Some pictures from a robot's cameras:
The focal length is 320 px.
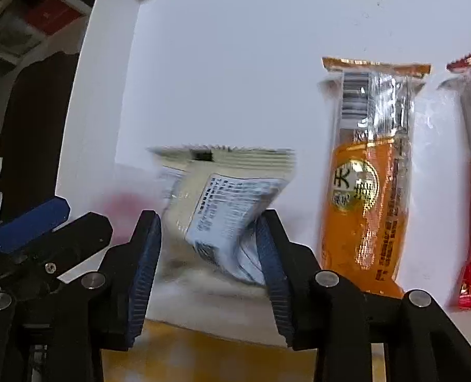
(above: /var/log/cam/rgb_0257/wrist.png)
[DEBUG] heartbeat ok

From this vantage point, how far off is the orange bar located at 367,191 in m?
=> 0.137
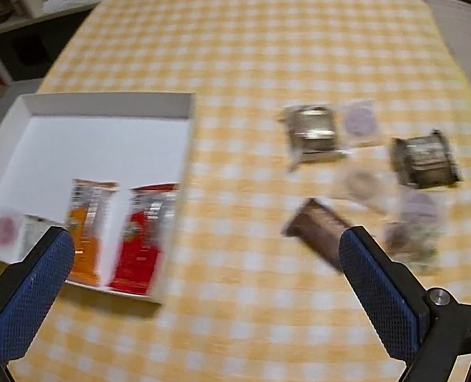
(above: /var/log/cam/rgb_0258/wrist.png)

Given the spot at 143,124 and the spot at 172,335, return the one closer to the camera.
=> spot at 172,335
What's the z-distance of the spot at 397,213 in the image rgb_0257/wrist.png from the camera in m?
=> 0.133
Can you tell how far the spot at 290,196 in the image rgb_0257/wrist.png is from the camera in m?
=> 0.185
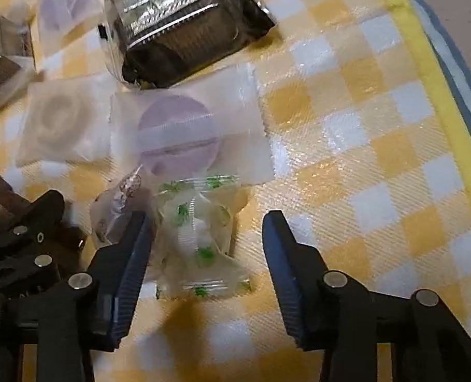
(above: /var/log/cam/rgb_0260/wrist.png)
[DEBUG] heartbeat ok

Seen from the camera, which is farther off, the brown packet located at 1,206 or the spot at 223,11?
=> brown packet located at 1,206
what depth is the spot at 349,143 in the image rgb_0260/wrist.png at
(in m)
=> 0.141
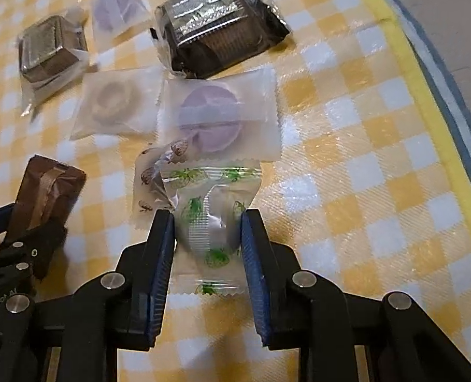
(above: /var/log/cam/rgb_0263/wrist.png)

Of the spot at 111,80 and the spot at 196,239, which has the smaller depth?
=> spot at 196,239
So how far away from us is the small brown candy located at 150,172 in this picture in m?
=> 0.192
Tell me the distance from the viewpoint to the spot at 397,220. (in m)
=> 0.164
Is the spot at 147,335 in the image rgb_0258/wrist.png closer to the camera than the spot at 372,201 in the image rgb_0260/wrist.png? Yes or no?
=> No
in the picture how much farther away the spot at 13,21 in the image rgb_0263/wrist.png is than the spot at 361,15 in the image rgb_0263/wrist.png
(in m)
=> 0.083
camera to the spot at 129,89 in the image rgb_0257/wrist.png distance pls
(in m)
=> 0.257
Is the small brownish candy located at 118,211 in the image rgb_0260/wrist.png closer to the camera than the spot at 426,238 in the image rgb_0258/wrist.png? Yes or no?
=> Yes
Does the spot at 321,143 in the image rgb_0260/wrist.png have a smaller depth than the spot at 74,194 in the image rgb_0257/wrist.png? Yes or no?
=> Yes
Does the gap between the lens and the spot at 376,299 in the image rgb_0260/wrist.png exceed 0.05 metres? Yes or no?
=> Yes
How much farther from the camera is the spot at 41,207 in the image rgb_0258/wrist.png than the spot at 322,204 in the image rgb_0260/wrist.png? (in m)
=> 0.247
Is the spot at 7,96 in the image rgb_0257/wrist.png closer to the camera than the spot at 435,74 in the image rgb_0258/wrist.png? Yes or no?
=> No
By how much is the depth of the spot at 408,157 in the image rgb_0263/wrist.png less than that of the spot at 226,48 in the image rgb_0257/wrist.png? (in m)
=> 0.046
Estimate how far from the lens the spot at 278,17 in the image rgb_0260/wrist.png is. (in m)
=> 0.150
